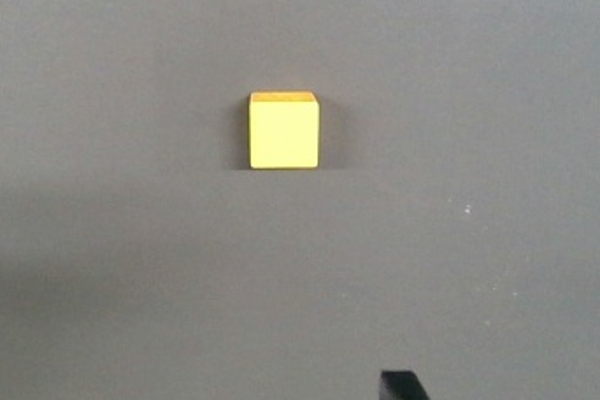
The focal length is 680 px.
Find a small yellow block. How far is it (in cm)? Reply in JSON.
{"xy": [283, 116], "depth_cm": 49.8}
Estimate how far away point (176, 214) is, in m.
0.575
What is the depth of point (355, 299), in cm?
58.4
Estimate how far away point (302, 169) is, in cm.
56.0
